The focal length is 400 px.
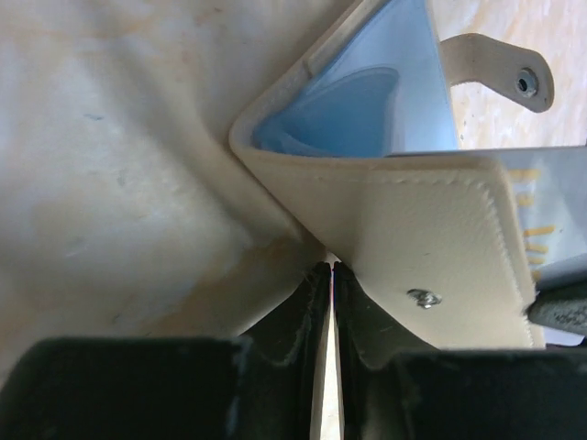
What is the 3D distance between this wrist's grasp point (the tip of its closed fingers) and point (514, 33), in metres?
0.183

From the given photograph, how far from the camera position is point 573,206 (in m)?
0.075

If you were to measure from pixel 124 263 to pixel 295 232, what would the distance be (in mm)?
56

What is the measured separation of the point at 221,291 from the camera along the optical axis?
0.391ft

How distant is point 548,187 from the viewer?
0.072 meters

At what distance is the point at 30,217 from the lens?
0.080 meters

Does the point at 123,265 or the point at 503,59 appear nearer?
the point at 123,265

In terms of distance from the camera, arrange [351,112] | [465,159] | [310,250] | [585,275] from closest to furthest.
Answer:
[465,159], [585,275], [351,112], [310,250]

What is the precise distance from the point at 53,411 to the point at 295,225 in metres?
0.105

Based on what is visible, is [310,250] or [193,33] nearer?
[193,33]

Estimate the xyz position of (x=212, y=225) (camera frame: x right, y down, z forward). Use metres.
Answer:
(-0.022, 0.001, 0.110)

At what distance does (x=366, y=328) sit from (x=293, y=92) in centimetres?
6.6

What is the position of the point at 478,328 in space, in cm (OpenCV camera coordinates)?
(5.8, 3.4, 12.0)

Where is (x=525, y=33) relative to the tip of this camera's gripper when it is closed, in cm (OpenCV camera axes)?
(12.8, -13.3, 8.0)

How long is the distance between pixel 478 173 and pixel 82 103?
0.078 meters

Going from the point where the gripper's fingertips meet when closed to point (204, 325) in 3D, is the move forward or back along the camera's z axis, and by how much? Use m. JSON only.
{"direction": "back", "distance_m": 0.030}

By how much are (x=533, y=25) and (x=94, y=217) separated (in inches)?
10.67

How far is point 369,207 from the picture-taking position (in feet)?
0.304

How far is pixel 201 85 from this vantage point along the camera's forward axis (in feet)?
0.316

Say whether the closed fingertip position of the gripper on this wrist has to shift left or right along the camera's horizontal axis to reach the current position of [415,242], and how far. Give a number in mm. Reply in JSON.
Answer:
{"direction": "right", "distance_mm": 17}

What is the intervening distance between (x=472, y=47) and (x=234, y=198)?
10.9cm

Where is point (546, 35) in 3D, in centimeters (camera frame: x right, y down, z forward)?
(17.4, -12.7, 25.6)

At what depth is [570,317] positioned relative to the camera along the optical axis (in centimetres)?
9.6

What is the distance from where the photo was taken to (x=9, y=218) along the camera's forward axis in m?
0.078

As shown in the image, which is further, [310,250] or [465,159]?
[310,250]

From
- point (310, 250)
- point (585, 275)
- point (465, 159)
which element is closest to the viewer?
point (465, 159)

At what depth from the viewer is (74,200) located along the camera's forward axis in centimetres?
8.5
